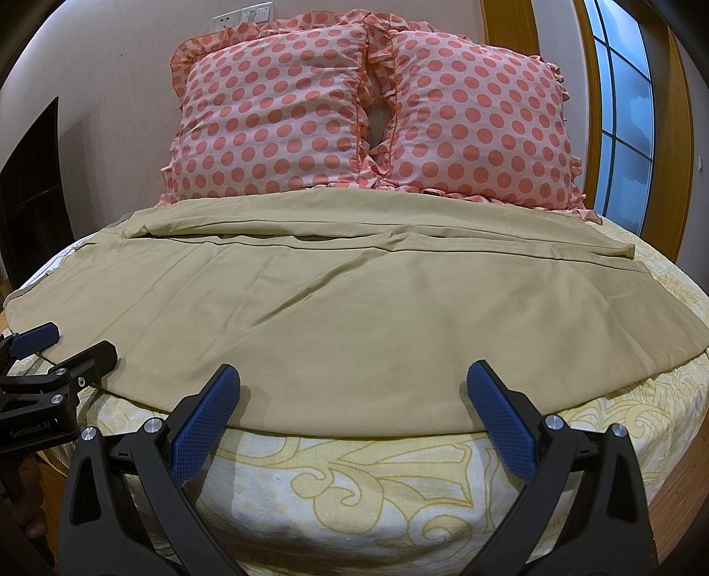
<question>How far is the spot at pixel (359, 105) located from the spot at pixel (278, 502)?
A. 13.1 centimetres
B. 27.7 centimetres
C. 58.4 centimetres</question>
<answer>C</answer>
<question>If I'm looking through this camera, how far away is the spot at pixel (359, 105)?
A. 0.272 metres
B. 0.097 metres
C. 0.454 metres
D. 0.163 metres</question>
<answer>C</answer>
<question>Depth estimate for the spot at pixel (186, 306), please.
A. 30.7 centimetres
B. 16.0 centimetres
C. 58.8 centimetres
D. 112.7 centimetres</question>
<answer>B</answer>
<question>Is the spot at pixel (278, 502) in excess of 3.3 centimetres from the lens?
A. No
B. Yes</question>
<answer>B</answer>
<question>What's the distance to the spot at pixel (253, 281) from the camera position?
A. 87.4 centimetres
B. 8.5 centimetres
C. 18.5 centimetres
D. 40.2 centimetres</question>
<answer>C</answer>
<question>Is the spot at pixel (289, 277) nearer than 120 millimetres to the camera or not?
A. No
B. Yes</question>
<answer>A</answer>
